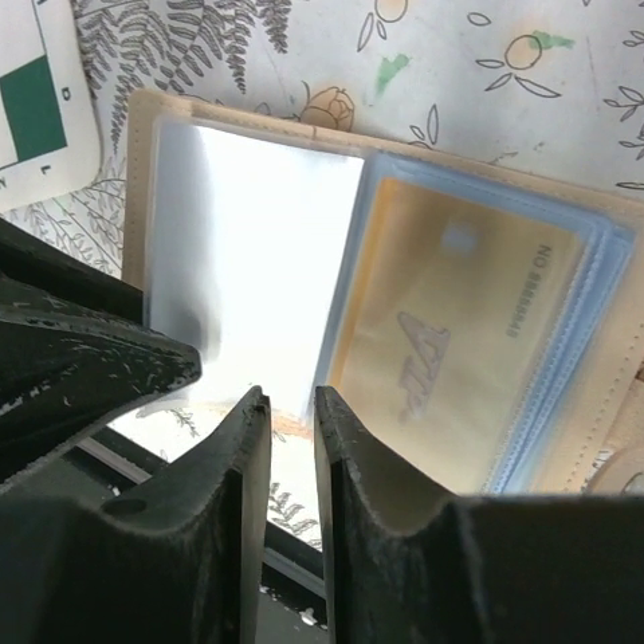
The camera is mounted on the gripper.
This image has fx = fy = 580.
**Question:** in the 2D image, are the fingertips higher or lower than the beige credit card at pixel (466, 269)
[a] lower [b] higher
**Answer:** a

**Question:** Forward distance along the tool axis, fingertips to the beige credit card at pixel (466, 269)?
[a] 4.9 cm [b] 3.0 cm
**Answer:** b

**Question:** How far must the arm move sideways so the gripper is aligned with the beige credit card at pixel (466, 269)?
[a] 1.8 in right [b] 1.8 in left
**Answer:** a

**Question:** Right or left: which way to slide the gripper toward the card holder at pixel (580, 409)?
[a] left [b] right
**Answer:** b

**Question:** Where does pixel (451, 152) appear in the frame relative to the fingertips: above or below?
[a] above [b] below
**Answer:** a

